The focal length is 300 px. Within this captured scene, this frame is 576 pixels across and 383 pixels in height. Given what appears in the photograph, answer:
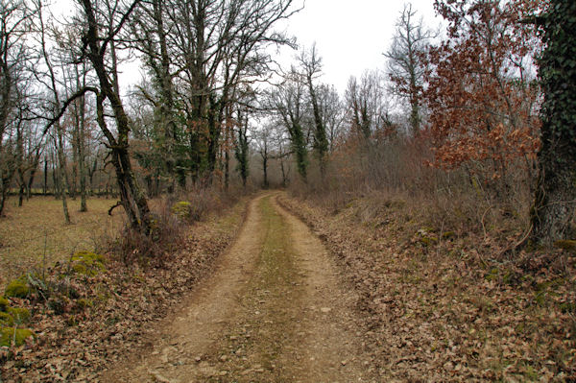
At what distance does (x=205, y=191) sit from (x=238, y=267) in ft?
29.2

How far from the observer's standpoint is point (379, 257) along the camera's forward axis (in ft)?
25.1

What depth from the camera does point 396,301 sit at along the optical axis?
17.4 feet

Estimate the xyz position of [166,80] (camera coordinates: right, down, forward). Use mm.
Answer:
(-6170, -5657, 15109)

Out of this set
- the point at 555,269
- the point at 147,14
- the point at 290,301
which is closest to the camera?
the point at 555,269

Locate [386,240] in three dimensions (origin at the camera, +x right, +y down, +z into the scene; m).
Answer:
(2.84, 1.41, 8.59)

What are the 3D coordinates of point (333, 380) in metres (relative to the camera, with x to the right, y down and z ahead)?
(0.57, 2.35, 3.69)

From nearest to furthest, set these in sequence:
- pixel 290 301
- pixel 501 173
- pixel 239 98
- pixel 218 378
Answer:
pixel 218 378
pixel 290 301
pixel 501 173
pixel 239 98

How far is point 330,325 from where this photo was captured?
16.4 feet

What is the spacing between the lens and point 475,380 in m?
3.27

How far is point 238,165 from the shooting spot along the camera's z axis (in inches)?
1629

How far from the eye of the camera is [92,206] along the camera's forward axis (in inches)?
1151

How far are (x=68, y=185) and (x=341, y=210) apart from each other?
5292 cm

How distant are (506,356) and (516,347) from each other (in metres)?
0.19

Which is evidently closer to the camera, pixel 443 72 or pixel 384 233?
pixel 443 72

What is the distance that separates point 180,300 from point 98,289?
5.02 ft

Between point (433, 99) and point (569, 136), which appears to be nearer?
point (569, 136)

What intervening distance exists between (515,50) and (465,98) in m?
1.28

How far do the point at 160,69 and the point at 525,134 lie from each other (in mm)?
17705

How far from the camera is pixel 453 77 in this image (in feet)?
23.8

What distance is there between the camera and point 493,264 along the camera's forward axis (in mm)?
5211

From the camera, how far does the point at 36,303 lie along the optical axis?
4.68 m

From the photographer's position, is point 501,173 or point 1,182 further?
point 1,182
